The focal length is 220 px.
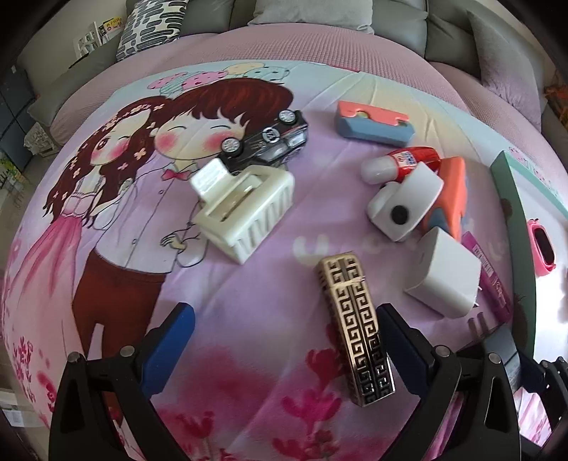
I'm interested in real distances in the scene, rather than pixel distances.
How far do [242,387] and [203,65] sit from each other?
42.3 cm

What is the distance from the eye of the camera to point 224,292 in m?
0.114

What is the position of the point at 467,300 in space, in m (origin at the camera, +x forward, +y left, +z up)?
(0.087, -0.103, -0.032)

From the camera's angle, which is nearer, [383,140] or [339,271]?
[339,271]

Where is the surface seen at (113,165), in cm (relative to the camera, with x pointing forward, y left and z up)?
(15.8, 16.9, 7.9)

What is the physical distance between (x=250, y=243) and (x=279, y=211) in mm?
26

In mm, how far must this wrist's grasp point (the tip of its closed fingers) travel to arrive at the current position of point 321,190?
76

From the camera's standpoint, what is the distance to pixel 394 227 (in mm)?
98

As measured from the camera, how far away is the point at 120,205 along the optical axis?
142 millimetres

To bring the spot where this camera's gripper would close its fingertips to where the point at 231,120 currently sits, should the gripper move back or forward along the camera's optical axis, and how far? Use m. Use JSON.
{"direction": "forward", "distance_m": 0.039}

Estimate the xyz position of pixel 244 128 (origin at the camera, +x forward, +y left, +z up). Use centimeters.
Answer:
(16.5, 3.3, 9.8)

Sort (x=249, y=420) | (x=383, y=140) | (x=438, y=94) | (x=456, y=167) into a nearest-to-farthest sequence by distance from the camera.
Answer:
(x=249, y=420) < (x=456, y=167) < (x=383, y=140) < (x=438, y=94)

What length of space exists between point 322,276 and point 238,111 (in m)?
0.166

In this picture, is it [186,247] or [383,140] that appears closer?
[186,247]

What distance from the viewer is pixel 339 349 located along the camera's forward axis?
0.329 ft

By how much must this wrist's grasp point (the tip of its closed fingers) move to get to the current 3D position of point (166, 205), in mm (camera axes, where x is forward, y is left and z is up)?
(10, 84, 63)

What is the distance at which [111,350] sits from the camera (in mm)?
96

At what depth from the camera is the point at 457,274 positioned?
9.3 centimetres

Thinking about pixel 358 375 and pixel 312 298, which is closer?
pixel 358 375

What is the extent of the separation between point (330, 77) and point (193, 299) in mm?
281

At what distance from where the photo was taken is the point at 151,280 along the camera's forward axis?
116 millimetres

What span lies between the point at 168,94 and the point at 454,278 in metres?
0.338

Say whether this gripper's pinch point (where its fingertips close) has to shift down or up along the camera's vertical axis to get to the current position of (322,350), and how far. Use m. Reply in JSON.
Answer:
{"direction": "down", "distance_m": 0.019}

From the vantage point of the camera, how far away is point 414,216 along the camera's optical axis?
3.66 inches

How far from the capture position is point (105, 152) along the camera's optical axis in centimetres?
16.6

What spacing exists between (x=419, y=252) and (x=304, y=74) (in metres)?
0.245

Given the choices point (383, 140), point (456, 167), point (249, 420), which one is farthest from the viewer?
point (383, 140)
